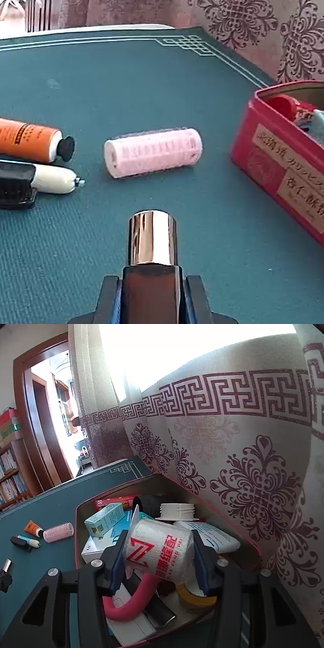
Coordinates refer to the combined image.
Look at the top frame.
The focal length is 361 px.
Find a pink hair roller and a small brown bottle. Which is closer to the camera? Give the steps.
Pink hair roller: at (153, 154), depth ≈ 25.0 cm
Small brown bottle: at (153, 309), depth ≈ 10.2 cm
Comparison: 10.2 < 25.0
Closer to the camera: small brown bottle
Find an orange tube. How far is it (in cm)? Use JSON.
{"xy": [2, 136], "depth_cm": 24.1}
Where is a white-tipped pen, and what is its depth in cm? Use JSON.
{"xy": [58, 180], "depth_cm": 22.4}
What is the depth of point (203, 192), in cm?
25.8
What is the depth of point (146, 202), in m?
0.240
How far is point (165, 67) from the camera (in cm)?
41.4
